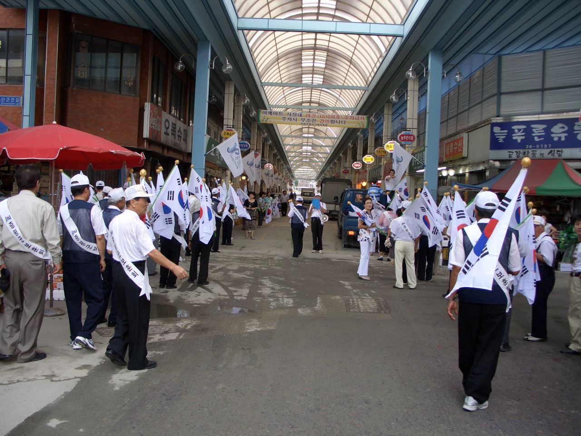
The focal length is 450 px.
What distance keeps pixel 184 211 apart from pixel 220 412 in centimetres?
524

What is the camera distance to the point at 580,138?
567 inches

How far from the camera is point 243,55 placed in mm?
19219

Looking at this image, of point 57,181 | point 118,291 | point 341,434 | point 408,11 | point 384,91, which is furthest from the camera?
point 384,91

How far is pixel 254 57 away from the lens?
875 inches

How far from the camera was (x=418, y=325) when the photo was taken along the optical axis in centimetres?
646

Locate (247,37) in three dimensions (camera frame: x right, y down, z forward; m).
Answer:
(-1.91, -7.95, 19.81)

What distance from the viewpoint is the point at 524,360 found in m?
5.20

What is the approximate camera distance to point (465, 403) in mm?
3859

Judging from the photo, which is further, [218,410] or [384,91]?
[384,91]

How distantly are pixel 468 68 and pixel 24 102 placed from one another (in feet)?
53.1

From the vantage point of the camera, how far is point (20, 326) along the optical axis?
185 inches

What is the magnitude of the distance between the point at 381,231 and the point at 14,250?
24.7 ft

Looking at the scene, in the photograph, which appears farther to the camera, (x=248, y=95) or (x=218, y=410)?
(x=248, y=95)

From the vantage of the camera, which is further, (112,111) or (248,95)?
(248,95)

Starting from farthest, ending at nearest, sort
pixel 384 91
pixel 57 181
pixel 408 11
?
1. pixel 384 91
2. pixel 408 11
3. pixel 57 181

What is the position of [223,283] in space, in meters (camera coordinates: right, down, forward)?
(-1.35, 1.30, 8.98)

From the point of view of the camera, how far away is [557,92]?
1518 cm

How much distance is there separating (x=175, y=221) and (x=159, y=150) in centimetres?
993

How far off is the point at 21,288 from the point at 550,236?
6.47 meters

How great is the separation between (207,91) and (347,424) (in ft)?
50.9

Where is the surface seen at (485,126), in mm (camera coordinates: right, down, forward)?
(7093, -3320, 16312)

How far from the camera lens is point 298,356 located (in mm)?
5039
